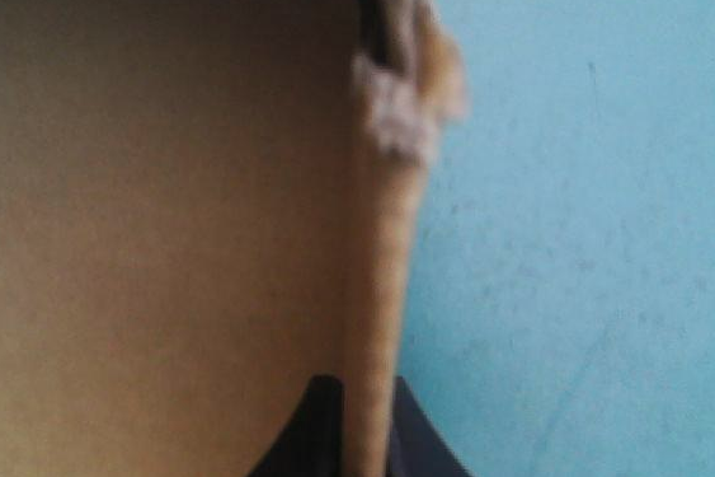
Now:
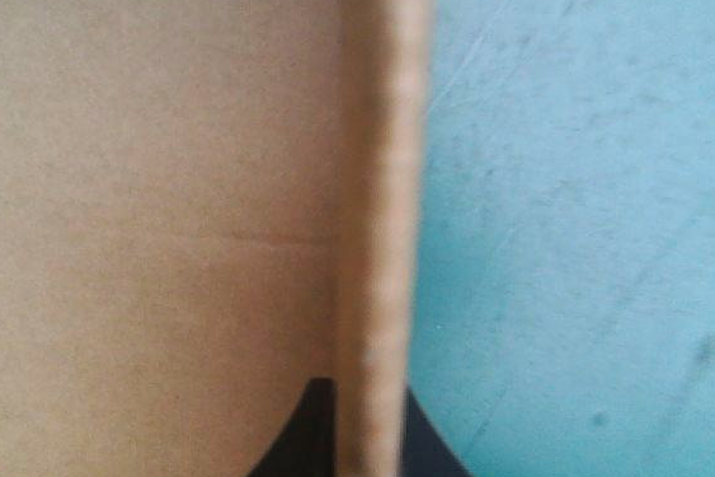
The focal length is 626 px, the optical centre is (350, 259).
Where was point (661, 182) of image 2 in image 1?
[550, 341]
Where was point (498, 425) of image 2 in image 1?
out of view
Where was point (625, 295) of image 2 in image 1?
[539, 443]
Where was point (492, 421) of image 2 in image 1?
out of view
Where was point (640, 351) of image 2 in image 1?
out of view
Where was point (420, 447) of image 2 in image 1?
on the gripper
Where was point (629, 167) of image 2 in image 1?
[521, 330]
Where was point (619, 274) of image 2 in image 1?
[530, 423]
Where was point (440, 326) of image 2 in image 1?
hidden
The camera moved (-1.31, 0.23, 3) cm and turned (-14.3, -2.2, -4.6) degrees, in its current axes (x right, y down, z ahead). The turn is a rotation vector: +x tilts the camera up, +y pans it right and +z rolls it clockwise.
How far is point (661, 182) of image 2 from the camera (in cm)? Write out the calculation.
Same point in image 1: (550, 341)
Lens distortion: small
With the camera's turn undone = (550, 341) rotated by (14.3, 2.2, 4.6) degrees = (575, 201)
Parallax in x = 575 - 661 = -86 px
Pixels from centre = 575 - 350 = 225 px
Depth = (focal length · move right - pixels from centre · move ahead) / parallax = (626 · (-1.31) - 225 · 3) / (-86) = (-820.06 - 675) / (-86) = -1495.06 / (-86) = 17.4 cm
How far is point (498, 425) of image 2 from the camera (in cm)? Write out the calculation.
Same point in image 1: out of view, so can't triangulate
Depth by eye ≈ 20.0 cm
